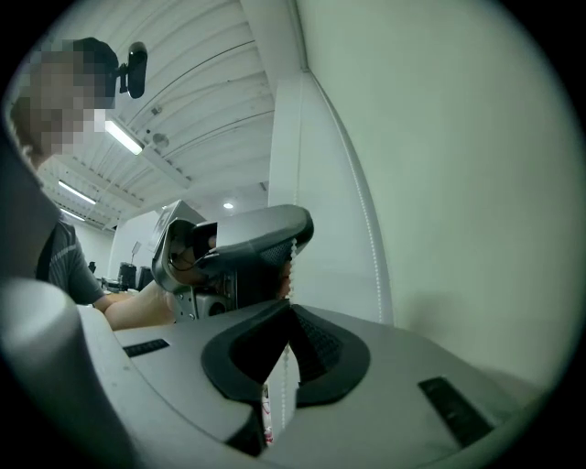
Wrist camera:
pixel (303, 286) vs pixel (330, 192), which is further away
Pixel (330, 192) sits farther back.
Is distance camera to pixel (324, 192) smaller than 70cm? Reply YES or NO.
YES
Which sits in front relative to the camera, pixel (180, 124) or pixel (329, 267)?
Pixel (329, 267) is closer.
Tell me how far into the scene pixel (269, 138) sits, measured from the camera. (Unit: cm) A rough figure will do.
I'd estimate 138cm.
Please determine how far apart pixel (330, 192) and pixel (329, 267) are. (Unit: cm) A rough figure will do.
About 15cm apart.
